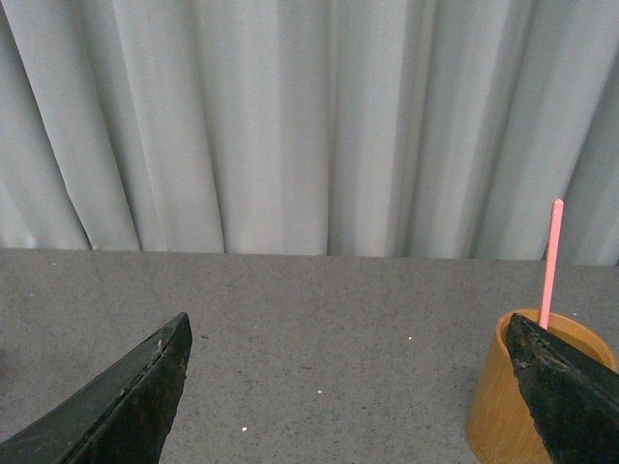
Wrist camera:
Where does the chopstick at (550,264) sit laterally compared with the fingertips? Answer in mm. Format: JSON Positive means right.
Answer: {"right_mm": 189}
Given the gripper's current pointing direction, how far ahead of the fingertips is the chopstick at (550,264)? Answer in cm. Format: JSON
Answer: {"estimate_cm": 18.5}
